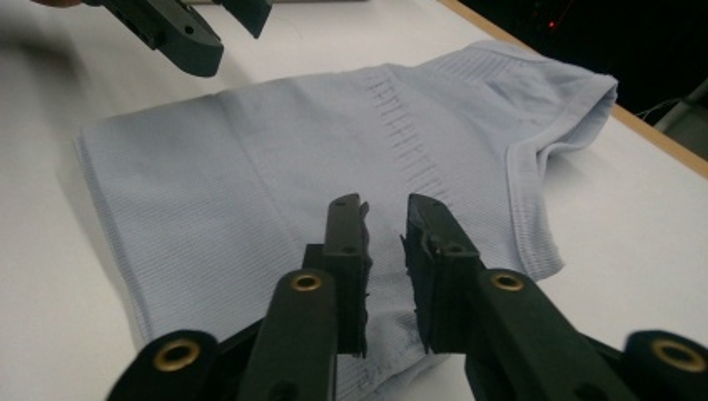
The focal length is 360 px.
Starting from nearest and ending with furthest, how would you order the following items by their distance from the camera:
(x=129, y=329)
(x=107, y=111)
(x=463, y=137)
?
1. (x=129, y=329)
2. (x=463, y=137)
3. (x=107, y=111)

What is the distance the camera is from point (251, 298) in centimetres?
11.8

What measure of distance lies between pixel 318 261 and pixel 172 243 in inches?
3.13

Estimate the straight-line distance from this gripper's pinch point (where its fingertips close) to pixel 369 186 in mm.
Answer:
41

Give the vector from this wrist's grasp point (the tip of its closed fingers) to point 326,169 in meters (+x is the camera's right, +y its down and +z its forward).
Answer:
(-0.020, -0.020, 0.042)

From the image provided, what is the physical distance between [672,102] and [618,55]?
0.252 m

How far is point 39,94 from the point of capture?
0.626 feet

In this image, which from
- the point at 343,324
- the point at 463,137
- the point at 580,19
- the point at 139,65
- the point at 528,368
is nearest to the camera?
the point at 528,368

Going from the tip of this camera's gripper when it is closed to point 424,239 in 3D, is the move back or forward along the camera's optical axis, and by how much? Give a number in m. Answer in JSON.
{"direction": "back", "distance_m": 0.029}

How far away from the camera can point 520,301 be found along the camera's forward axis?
0.063m

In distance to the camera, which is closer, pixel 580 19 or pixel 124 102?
pixel 124 102

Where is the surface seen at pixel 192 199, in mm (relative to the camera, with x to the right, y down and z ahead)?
(-62, 0, 141)

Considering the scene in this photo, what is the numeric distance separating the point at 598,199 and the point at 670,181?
0.096 meters

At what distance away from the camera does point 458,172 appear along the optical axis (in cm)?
15.7

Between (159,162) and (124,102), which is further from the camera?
(124,102)

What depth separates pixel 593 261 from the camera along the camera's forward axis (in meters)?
0.207

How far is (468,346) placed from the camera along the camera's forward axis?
0.073m

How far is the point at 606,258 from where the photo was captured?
212 mm

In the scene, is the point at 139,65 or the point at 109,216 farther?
the point at 139,65

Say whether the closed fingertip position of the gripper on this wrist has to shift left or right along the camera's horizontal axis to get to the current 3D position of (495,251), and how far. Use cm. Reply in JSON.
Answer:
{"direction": "right", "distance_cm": 4.6}

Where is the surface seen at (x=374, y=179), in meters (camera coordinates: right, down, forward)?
(0.009, -0.009, 0.154)

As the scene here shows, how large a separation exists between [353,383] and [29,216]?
0.483 feet

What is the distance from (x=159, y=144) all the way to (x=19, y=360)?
0.086 meters

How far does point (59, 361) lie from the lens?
0.117 metres

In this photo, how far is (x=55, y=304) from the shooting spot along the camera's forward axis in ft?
0.418

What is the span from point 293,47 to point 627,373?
28.9 cm

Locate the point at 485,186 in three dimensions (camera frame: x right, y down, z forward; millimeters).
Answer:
(56, -6, 154)
